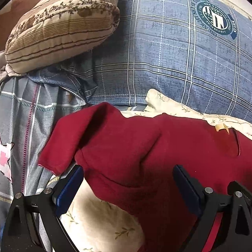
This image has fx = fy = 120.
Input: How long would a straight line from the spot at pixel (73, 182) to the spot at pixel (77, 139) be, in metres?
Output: 0.101 metres
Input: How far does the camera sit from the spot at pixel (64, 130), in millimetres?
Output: 197 millimetres
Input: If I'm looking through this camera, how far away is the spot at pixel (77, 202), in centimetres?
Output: 12.6 centimetres
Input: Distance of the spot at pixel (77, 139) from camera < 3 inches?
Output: No
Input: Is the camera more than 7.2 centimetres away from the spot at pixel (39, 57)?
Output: Yes
